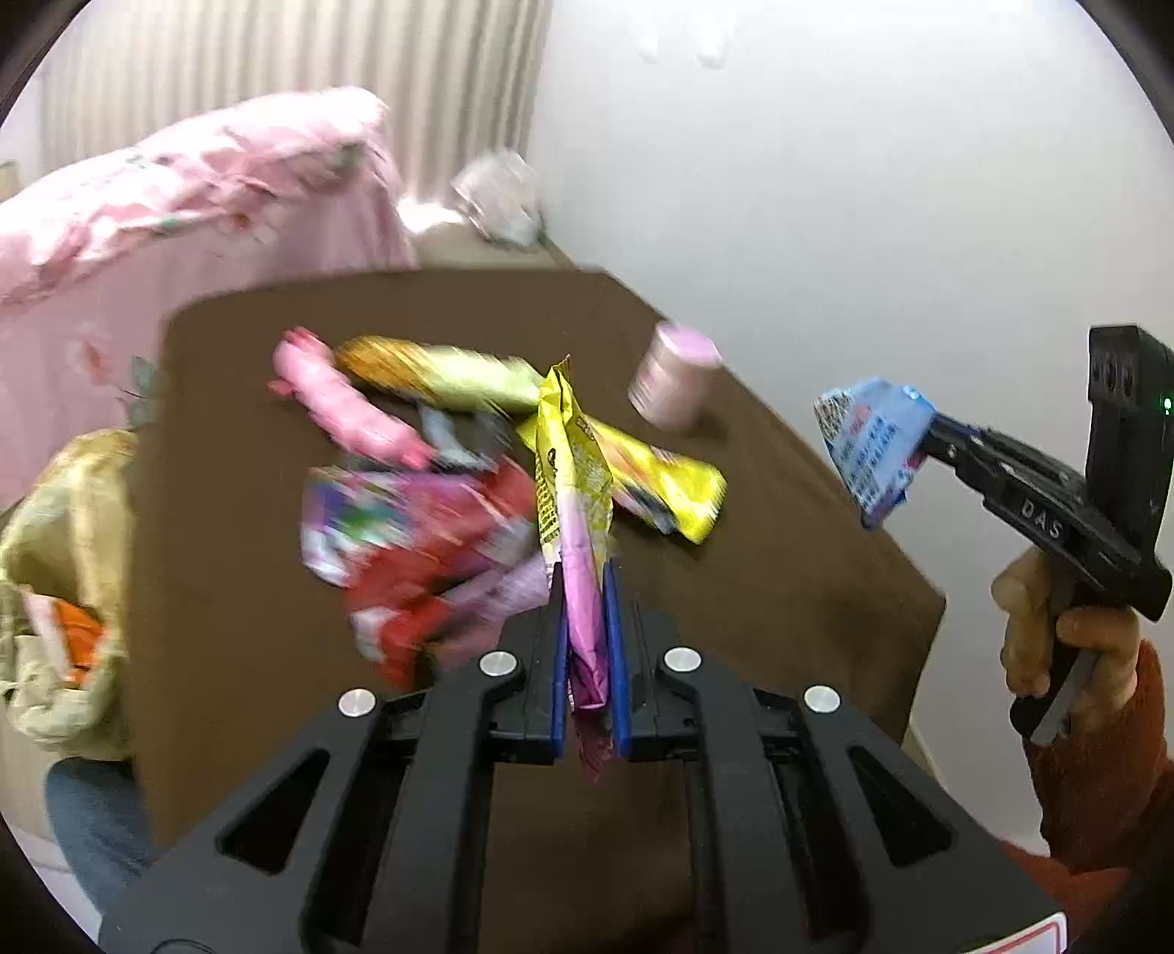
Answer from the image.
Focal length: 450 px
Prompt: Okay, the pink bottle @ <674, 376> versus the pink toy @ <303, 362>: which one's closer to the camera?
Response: the pink toy

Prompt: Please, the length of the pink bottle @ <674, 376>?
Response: about 8cm

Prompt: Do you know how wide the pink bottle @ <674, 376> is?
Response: about 5cm

